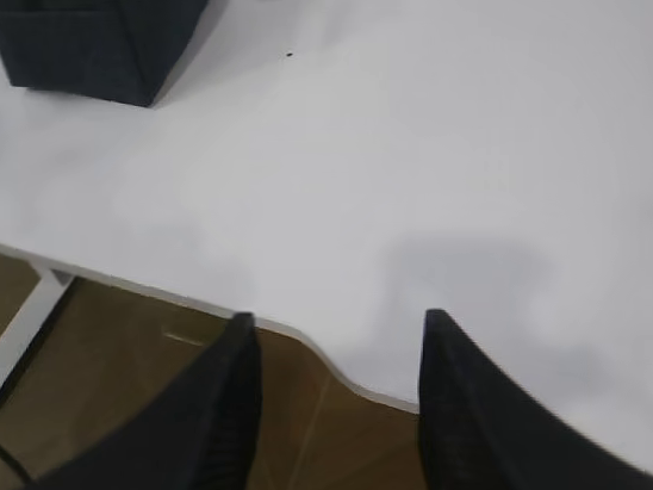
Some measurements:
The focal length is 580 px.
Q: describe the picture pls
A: A wrist camera view of two dark gripper fingers over the curved edge of a white table, with a black object at the top left and a brown floor below.
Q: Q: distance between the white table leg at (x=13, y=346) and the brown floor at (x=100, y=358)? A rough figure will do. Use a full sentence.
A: The actual distance between the white table leg at (x=13, y=346) and the brown floor at (x=100, y=358) is close to 172 mm.
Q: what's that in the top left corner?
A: a black, box-like object
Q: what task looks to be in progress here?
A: No clear task is visible; the open gripper is just hovering near the edge of a white table.
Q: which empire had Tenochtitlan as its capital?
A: the Aztec Empire
